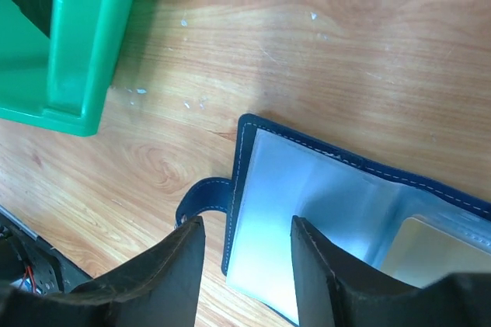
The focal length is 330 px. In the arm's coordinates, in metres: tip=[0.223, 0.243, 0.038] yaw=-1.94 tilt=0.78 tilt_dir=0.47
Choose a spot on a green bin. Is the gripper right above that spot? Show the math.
Green bin: pixel (18, 75)
Going straight down, the gripper lands at: (254, 211)
Error right in the image ≈ -0.135 m
Error up in the image ≈ 0.061 m
Image right, in the arm's axes = (cos(yaw), sin(yaw)) = (cos(-1.94), sin(-1.94)) = (-0.361, -0.933)
Image up, in the arm's axes = (-sin(yaw), cos(yaw)) = (0.933, -0.361)
Move = error right × image right + error up × image up = -0.135 × (-0.361, -0.933) + 0.061 × (0.933, -0.361) = (0.106, 0.104) m
Goal = tip + move = (0.223, 0.243) + (0.106, 0.104) = (0.329, 0.347) m
Length of the move = √(0.106² + 0.104²) = 0.148 m
Lined up (within 0.02 m)? 0.148 ≥ 0.02, so no
